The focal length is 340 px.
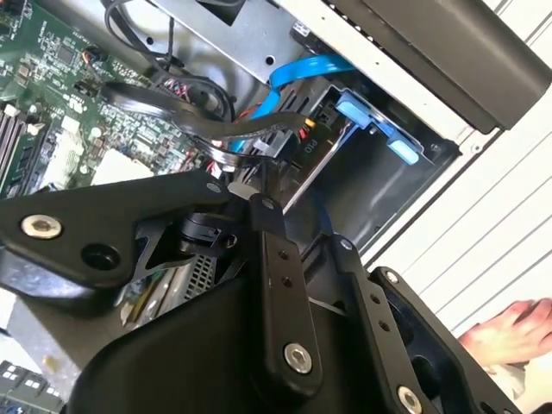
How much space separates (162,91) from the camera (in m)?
0.282

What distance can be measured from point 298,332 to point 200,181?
6.2cm

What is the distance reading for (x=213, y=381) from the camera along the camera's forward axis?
6.2cm

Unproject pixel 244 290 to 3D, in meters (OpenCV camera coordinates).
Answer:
(-0.008, 0.022, 0.087)

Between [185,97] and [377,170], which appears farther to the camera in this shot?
[185,97]

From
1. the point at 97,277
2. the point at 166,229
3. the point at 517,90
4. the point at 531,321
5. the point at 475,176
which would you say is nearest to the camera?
the point at 97,277

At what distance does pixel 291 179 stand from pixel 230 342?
0.119 meters

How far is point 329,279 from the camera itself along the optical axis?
11.1 centimetres

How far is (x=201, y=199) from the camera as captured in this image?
0.344 feet

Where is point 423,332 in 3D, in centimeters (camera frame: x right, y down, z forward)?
(4.4, 3.8, 10.1)

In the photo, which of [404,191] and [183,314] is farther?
[404,191]

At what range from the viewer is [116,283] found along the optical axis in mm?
67

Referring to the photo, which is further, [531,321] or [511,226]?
[531,321]

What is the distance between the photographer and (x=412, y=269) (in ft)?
1.264

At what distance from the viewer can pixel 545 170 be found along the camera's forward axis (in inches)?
12.92

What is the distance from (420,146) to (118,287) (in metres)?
0.153

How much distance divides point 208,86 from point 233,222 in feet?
0.673

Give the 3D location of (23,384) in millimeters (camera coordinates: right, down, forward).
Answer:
(-242, 172, 325)

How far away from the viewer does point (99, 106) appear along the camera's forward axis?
0.294 metres

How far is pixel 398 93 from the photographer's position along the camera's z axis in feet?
0.474

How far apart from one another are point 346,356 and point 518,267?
0.400 metres

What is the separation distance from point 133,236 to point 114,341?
0.080 ft

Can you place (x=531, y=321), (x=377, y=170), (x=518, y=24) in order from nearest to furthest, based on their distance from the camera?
(x=377, y=170), (x=518, y=24), (x=531, y=321)
